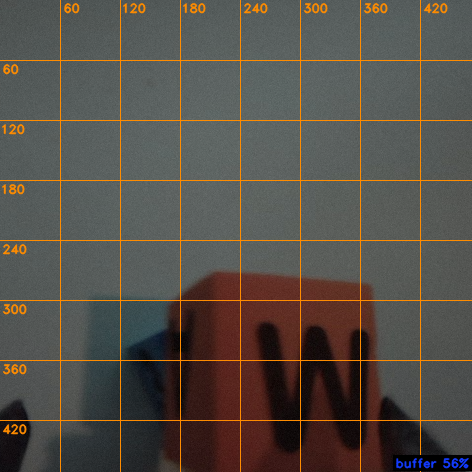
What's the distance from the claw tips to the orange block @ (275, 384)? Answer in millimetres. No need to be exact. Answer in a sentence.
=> The gap between the jaw tips and the orange block @ (275, 384) is about 24 mm.
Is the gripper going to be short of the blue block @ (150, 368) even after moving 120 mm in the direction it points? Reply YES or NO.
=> NO
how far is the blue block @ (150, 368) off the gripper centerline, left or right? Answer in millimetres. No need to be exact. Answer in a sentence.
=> The horizontal offset in the image from the tool tip to the blue block @ (150, 368) is 28 mm to the left.
